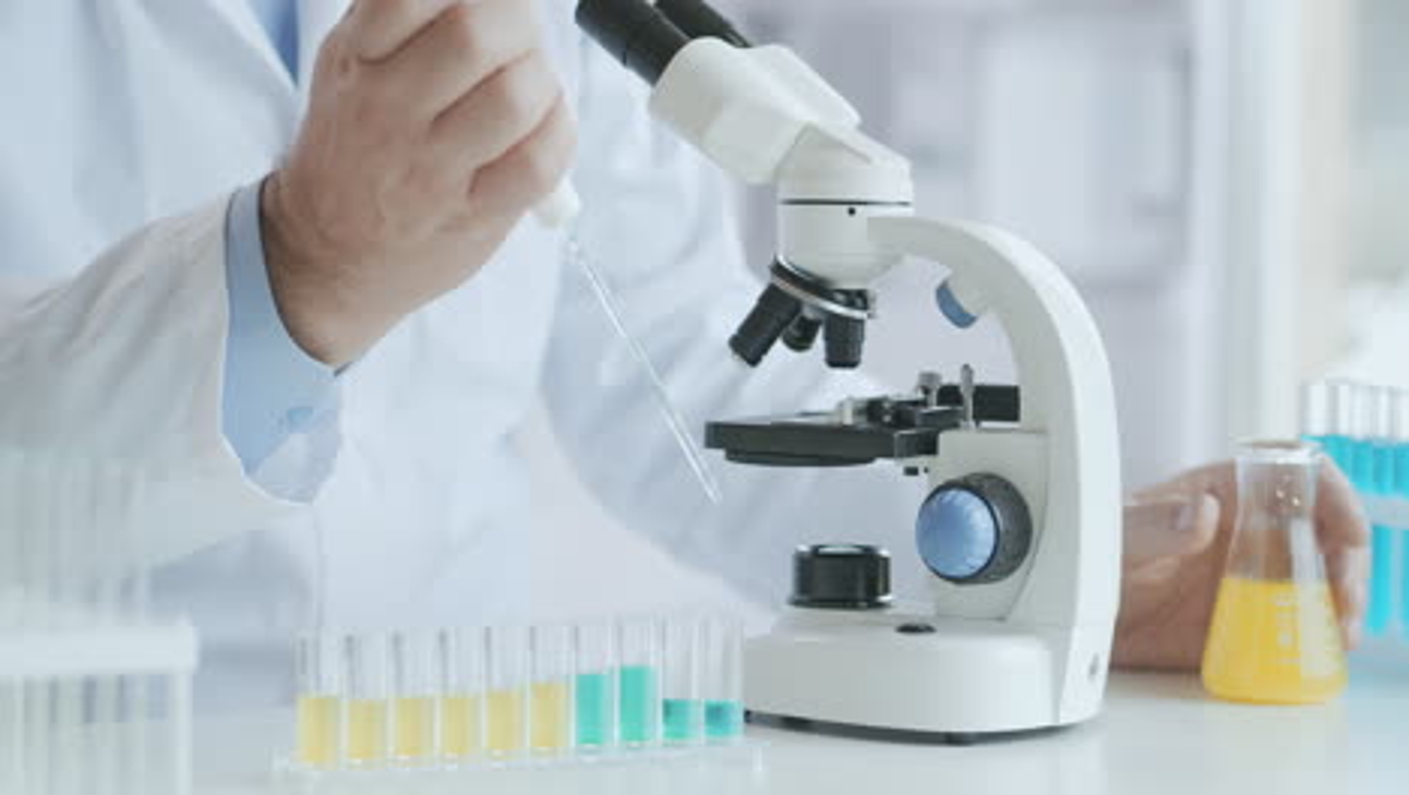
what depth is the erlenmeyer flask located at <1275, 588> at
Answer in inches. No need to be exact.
49
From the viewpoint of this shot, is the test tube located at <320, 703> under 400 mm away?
No.
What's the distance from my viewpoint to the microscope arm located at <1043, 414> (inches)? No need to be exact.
46
